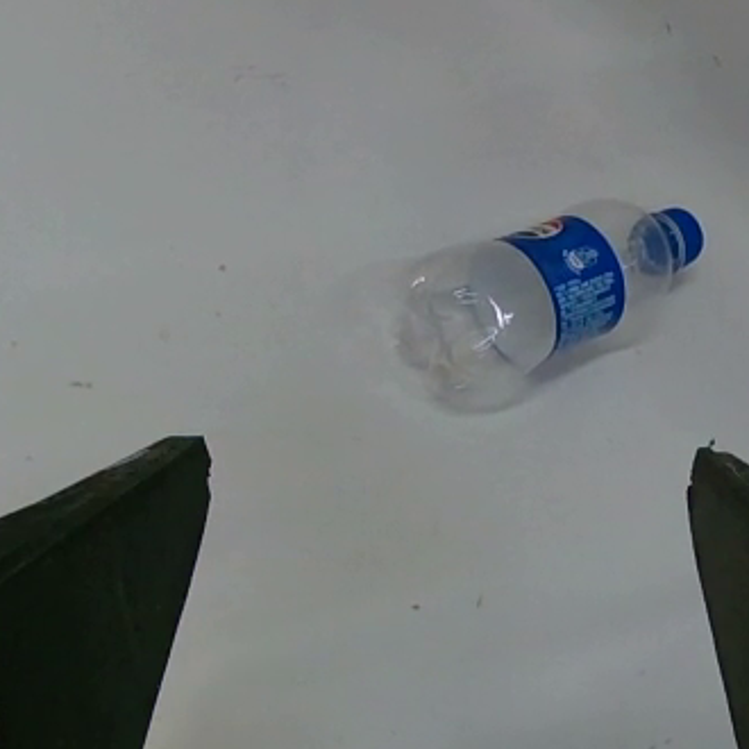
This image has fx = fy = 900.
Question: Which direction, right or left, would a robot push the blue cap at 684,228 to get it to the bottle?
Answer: Left

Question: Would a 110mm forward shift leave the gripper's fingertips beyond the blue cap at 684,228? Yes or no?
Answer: No

